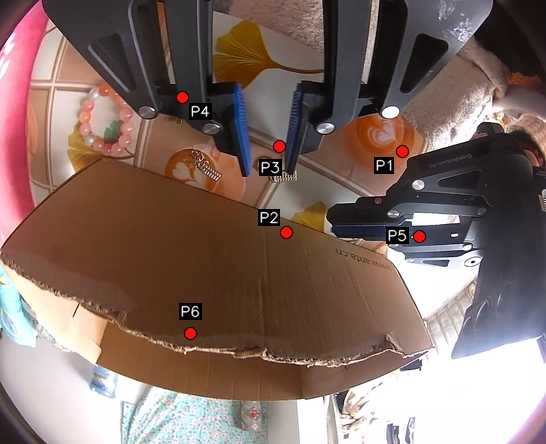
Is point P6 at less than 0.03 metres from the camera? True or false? false
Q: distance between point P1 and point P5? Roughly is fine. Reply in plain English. From point P1 to point P5 it is 0.08 metres.
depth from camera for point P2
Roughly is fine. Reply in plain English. The distance between the lens and point P2 is 0.16 metres.
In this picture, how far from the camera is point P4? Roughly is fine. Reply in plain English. The photo places point P4 at a depth of 0.06 metres.
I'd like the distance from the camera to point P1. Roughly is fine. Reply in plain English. In camera coordinates, point P1 has a depth of 0.15 metres.
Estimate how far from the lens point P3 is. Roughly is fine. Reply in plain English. Seen from the camera, point P3 lies at a depth of 0.14 metres.
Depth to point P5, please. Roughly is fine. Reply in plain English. Measured from the camera, point P5 is 0.12 metres away.
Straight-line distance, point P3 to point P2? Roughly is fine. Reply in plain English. Point P3 and point P2 sit about 0.07 metres from each other.
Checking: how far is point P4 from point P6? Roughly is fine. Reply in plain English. The 3D distance between point P4 and point P6 comes to 0.09 metres.
